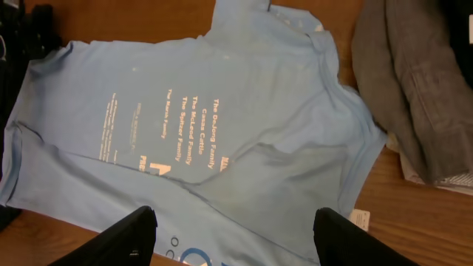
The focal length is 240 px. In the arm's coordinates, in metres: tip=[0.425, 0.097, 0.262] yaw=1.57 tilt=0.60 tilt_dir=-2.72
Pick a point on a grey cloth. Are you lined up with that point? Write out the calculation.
Grey cloth: pixel (421, 81)
Spot straight below the gripper: (283, 175)
Error right in the image ≈ 0.146 m
Error up in the image ≈ 0.103 m
Image right, in the arm's axes = (cos(yaw), sin(yaw)) = (cos(1.57), sin(1.57)) = (0.001, 1.000)
Image up, in the arm's axes = (-sin(yaw), cos(yaw)) = (-1.000, 0.001)
Move = error right × image right + error up × image up = 0.146 × (0.001, 1.000) + 0.103 × (-1.000, 0.001) = (-0.103, 0.146) m
Target = tip + move = (0.425, 0.097) + (-0.103, 0.146) = (0.322, 0.243) m
Distance to move = √((-0.103)² + 0.146²) = 0.179 m
Lined up (within 0.02 m)? 0.179 ≥ 0.02, so no
